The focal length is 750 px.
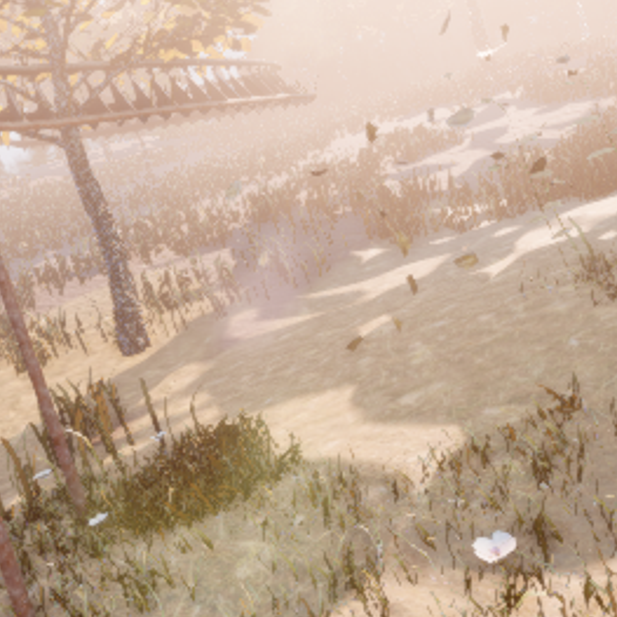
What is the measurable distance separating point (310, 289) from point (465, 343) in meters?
9.68

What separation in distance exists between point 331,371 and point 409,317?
2.17 metres

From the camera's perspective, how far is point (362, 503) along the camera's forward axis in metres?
8.04

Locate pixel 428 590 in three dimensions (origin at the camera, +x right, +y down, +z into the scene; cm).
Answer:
(96, 219, 686)

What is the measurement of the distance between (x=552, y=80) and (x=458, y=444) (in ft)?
112

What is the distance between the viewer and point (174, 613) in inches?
292

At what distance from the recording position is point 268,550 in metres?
7.74

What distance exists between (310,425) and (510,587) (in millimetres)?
4829

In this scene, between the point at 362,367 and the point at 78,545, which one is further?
the point at 362,367

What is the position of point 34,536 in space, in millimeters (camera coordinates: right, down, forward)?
(-3281, 2564, 9560)

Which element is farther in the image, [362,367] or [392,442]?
[362,367]

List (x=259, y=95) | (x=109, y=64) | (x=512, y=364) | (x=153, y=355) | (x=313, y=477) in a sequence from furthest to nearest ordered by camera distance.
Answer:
(x=259, y=95), (x=109, y=64), (x=153, y=355), (x=512, y=364), (x=313, y=477)

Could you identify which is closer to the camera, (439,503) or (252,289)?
(439,503)

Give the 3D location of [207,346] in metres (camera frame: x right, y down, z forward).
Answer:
(-2.54, 0.75, 19.20)

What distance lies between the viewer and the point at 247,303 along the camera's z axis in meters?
21.5

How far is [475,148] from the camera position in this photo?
31.0m

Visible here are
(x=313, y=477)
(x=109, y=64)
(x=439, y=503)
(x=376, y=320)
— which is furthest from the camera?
(x=109, y=64)

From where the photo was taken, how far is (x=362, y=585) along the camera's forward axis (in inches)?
270

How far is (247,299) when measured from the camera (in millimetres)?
21357

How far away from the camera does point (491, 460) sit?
836 cm

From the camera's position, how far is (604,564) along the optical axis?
6291 mm

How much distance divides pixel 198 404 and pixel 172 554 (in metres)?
6.41

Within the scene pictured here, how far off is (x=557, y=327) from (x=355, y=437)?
3.35 m
